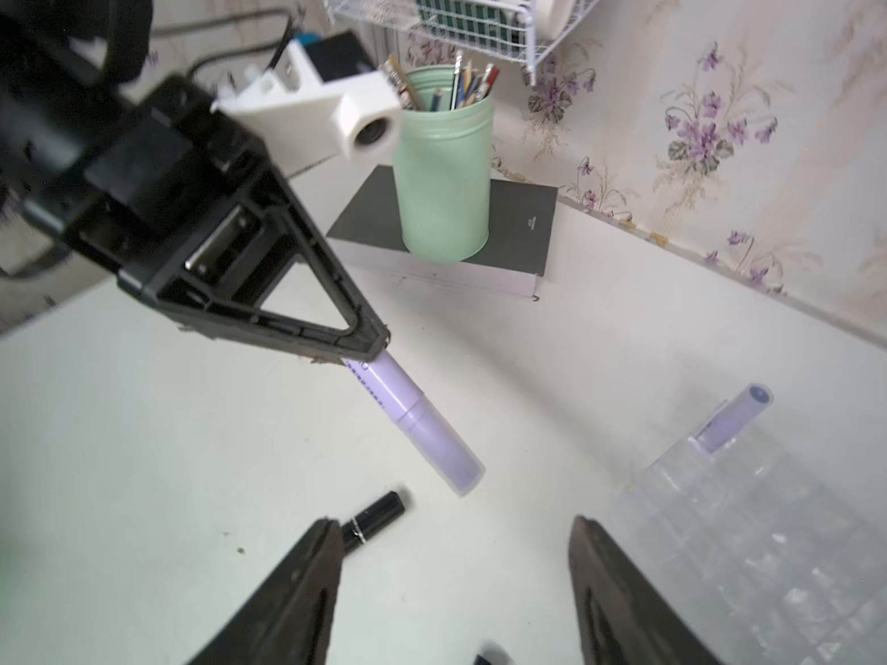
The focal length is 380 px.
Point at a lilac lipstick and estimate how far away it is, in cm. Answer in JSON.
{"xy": [418, 424], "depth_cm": 15.6}
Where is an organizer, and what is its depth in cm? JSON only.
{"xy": [774, 532], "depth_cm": 30.6}
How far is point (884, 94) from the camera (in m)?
0.35
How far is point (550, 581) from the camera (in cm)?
28.9
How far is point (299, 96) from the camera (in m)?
0.16
